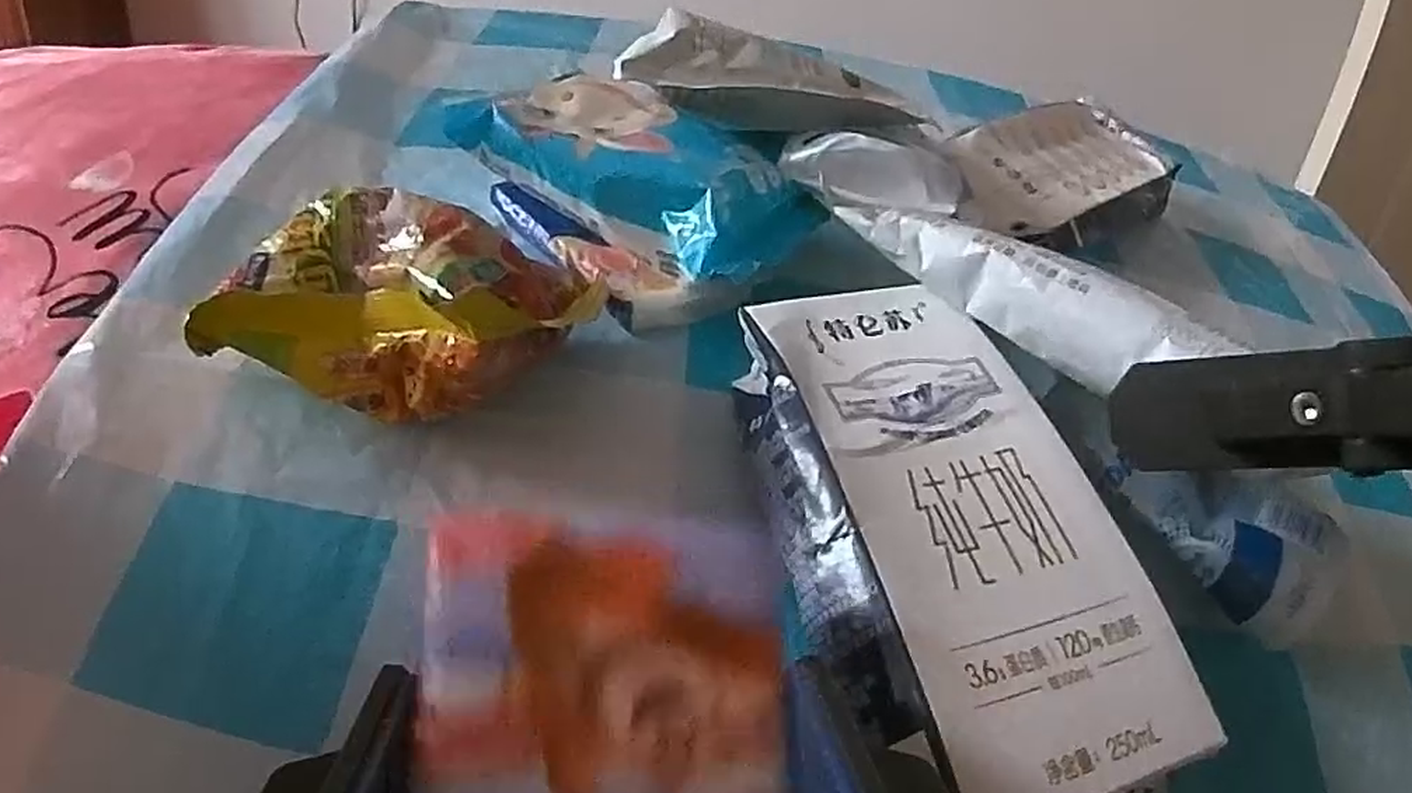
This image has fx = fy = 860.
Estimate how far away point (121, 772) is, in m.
0.133
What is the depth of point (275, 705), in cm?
14.7
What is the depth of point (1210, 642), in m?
0.169
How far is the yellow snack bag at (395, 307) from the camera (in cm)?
20.0
